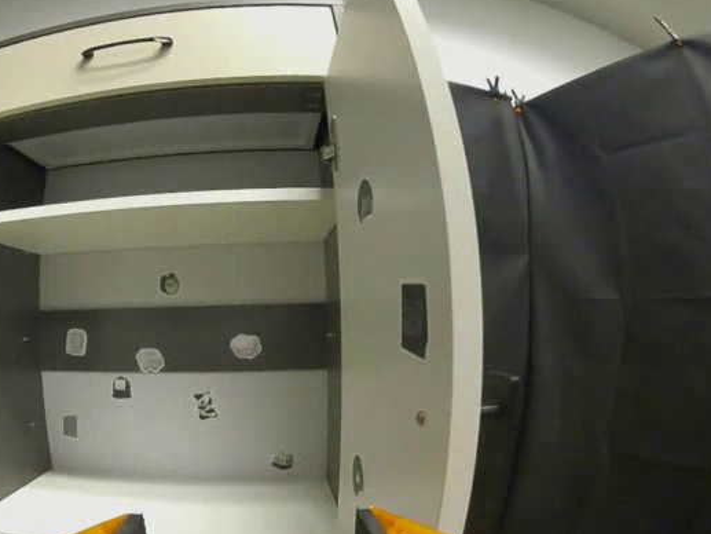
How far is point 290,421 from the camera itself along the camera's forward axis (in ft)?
2.10

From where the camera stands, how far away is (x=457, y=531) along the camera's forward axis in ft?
0.52

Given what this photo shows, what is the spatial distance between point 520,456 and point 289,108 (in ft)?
3.12

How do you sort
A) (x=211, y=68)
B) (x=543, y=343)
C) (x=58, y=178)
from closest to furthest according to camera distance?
(x=211, y=68), (x=58, y=178), (x=543, y=343)

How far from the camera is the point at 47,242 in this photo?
18.63 inches

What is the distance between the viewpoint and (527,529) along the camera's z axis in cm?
77.6

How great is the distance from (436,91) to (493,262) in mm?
798

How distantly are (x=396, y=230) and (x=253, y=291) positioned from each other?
1.445ft

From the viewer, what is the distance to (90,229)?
44.4cm

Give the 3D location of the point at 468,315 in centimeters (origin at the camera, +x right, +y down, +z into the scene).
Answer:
(5.0, 2.2, 17.6)

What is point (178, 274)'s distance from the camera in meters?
0.62

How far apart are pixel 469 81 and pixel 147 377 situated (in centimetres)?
113.9

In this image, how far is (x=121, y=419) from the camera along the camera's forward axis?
21.97 inches

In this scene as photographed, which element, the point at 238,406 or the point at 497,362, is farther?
the point at 497,362

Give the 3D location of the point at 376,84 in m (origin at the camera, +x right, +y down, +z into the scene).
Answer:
(0.024, -0.143, 0.256)

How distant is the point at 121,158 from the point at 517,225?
854 mm

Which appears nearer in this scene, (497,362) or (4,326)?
(4,326)

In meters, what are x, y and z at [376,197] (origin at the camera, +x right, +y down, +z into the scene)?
(0.017, -0.056, 0.293)

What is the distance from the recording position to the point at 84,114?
0.39m

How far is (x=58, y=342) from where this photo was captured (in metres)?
0.55

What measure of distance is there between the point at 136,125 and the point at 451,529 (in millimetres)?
591

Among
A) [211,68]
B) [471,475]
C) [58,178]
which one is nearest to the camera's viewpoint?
[471,475]

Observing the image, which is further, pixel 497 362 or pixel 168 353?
pixel 497 362
